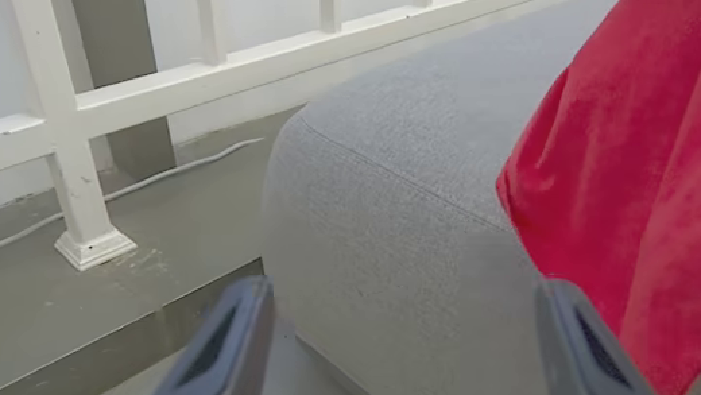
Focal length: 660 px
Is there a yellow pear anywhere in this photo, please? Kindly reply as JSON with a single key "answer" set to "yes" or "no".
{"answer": "no"}
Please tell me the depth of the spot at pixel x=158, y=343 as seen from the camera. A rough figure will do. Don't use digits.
seventy-four centimetres
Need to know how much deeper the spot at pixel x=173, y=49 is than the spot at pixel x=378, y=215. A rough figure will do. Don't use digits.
fifty-one centimetres
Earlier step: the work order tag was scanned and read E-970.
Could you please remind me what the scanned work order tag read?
It read E-970.
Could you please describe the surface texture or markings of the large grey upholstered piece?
It has a finely flecked, woven-looking grey fabric with a visible seam running along its edge.
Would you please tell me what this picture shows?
A gripper's two fingers are in front of a grey upholstered piece of furniture with a red cloth draped over it, beside a white railing and a pale cable on a grey raised floor.
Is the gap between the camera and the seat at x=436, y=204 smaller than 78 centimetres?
yep
